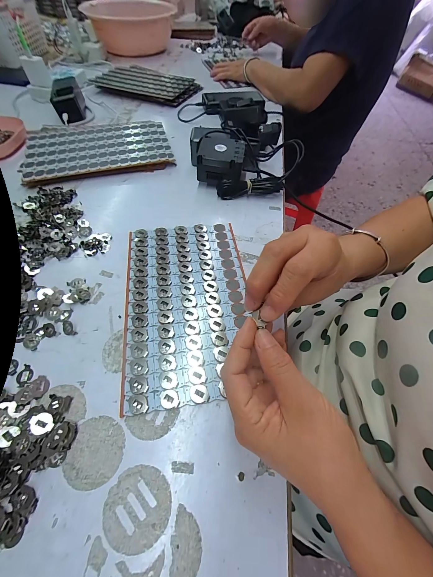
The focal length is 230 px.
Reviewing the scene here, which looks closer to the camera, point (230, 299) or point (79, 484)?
point (79, 484)

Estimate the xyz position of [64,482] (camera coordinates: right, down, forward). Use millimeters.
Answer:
(-130, 166, 200)

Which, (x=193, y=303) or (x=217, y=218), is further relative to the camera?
(x=217, y=218)

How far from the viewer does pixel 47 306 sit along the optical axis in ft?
0.94

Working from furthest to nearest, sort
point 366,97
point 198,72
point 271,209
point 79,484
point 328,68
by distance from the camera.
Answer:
point 198,72 > point 366,97 > point 328,68 > point 271,209 > point 79,484

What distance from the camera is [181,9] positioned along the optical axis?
3.720 feet

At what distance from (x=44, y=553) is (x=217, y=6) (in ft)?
6.74

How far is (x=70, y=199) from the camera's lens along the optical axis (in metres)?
0.40

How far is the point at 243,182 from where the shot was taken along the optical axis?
395 mm

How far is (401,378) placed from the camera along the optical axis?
0.570ft

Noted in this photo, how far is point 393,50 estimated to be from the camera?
60.8cm

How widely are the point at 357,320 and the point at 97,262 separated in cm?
33.9

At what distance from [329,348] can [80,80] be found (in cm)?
93.4

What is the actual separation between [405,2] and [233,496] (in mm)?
1030

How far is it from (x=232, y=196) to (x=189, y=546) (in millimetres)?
431

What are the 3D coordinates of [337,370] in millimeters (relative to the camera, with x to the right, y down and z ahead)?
(137, 94, 265)

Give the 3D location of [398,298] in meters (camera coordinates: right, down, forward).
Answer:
(0.158, 0.009, 0.203)

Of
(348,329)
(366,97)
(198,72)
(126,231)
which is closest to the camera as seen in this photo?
(348,329)

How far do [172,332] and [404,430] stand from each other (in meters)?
0.22

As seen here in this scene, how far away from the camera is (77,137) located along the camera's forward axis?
48.0 centimetres

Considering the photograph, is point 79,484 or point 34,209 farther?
point 34,209

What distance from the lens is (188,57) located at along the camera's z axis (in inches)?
34.33

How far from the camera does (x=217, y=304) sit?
0.29 m
